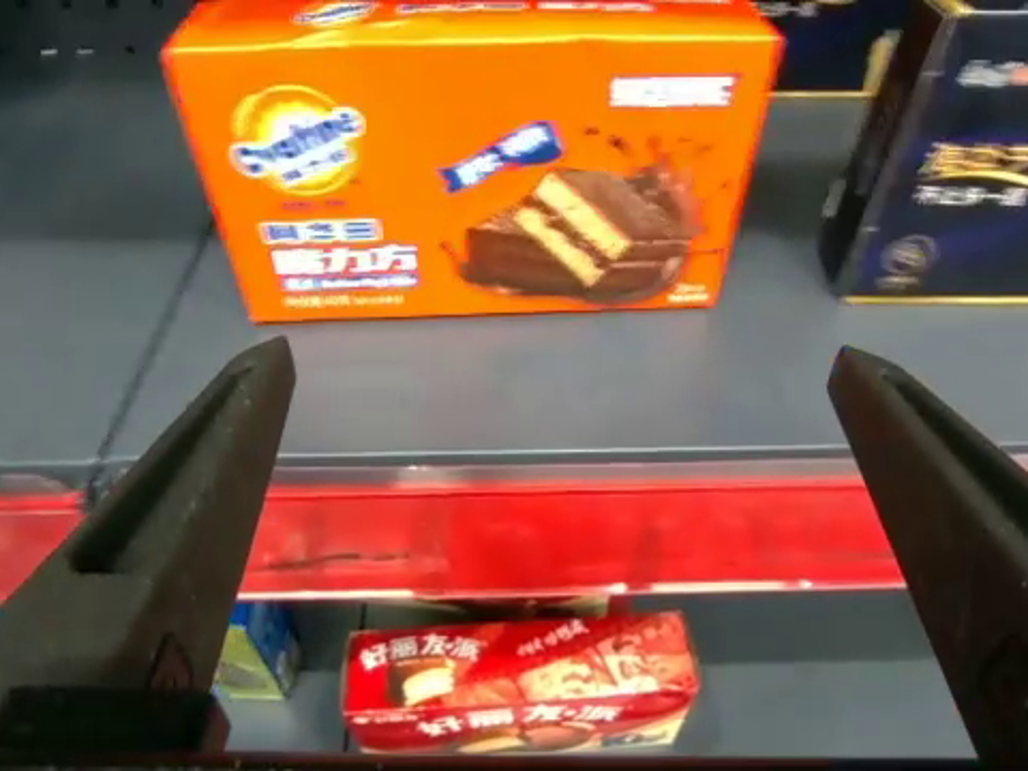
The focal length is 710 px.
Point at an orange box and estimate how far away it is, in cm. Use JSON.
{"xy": [476, 148], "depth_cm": 21.5}
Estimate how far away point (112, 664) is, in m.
0.064
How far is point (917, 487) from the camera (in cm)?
9.6
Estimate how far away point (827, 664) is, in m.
0.572
